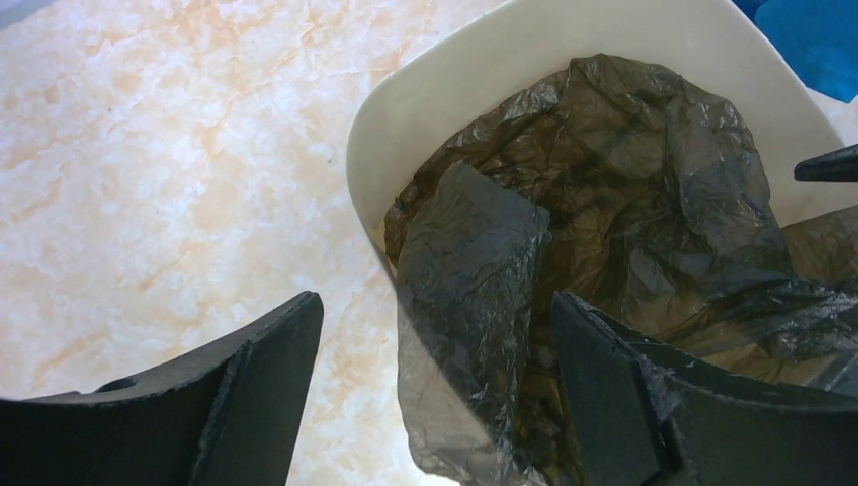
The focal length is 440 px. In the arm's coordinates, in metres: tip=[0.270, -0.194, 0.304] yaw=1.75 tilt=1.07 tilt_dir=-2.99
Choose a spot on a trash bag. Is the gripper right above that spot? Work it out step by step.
Trash bag: at (620, 147)
Where the gripper would land: (433, 302)
Error right in the picture ~ 0.120 m
Error up in the picture ~ 0.102 m
Picture right, in the arm's axes = (cos(yaw), sin(yaw)) = (cos(1.75), sin(1.75)) = (-0.178, 0.984)
Picture up, in the arm's axes = (-sin(yaw), cos(yaw)) = (-0.984, -0.178)
Move = error right * picture right + error up * picture up = 0.120 * (-0.178, 0.984) + 0.102 * (-0.984, -0.178) = (-0.122, 0.100) m
Target = tip + move = (0.270, -0.194) + (-0.122, 0.100) = (0.148, -0.094) m
Distance to move = sqrt((-0.122)**2 + 0.100**2) = 0.158 m
Lined up (within 0.02 m)? 0.158 >= 0.02, so no
